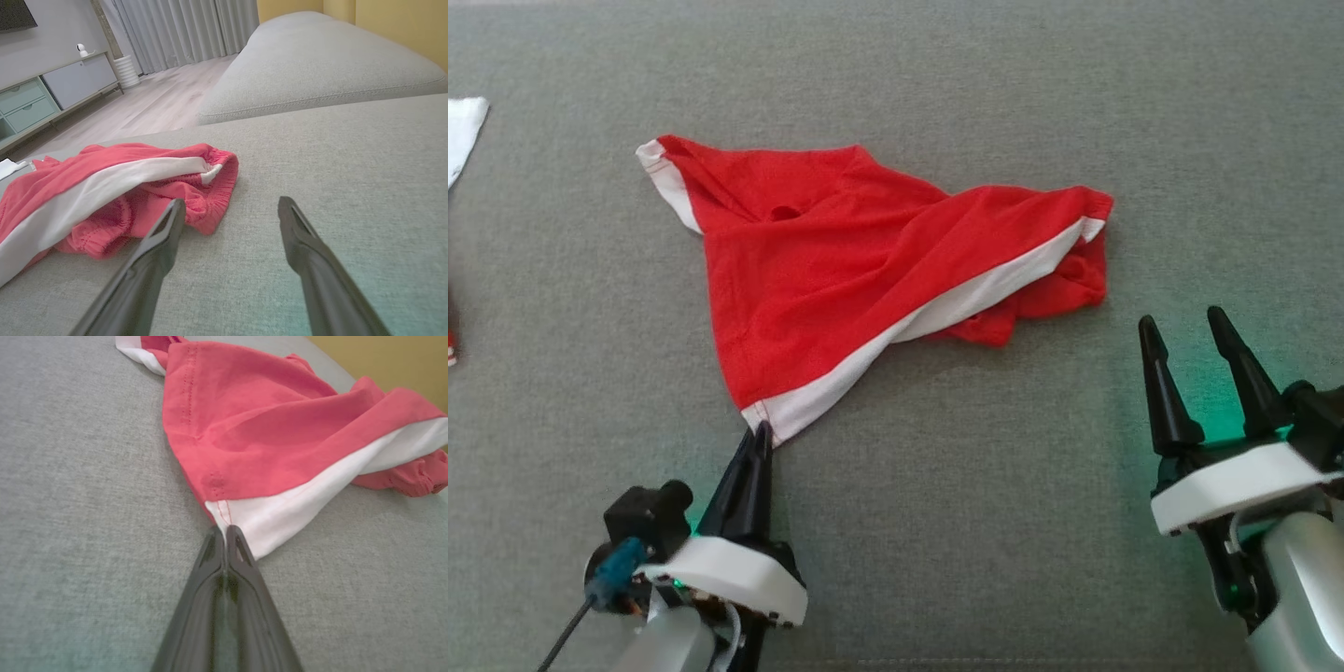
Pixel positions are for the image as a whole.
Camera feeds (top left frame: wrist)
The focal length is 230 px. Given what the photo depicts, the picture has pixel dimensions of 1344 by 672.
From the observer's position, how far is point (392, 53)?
52.4 centimetres

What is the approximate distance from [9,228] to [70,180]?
7.3 centimetres

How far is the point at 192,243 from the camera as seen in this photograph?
162 mm

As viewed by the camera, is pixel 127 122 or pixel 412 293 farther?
pixel 127 122

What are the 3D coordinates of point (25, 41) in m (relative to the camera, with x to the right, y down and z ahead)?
(-1.846, -1.173, 2.176)

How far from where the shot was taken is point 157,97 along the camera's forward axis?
2348 mm

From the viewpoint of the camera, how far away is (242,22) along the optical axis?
3.176 meters

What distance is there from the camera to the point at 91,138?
68.95 inches

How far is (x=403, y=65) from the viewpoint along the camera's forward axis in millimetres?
467

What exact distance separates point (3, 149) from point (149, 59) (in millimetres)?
2571

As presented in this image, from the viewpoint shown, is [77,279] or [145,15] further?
[145,15]

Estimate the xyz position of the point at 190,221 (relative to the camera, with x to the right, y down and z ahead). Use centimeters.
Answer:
(-2.2, 3.6, 15.2)

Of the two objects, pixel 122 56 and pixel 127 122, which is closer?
pixel 127 122

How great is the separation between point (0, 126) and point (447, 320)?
2.406 metres

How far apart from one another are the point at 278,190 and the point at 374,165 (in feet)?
0.265

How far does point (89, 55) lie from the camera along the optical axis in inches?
96.77

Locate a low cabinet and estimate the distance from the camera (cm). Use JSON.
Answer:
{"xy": [22, 97], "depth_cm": 182.2}

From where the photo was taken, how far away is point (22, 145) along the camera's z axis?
1.914 meters
